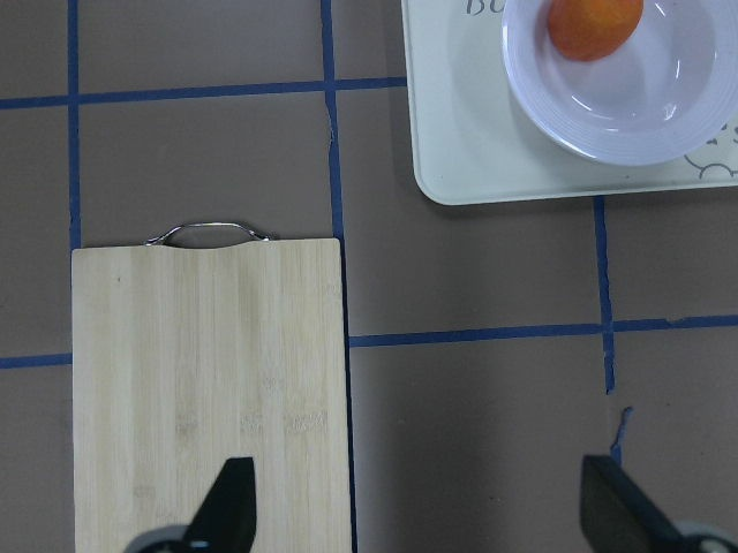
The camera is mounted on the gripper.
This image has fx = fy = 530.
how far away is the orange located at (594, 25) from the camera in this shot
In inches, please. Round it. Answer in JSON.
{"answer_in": 17}

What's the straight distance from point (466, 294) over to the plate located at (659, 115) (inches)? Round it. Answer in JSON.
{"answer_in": 10}

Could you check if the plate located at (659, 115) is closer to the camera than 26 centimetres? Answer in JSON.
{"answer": false}

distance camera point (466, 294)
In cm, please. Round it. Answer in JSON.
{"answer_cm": 49}

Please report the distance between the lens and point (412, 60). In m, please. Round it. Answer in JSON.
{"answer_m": 0.49}

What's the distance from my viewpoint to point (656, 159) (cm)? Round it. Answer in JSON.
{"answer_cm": 47}

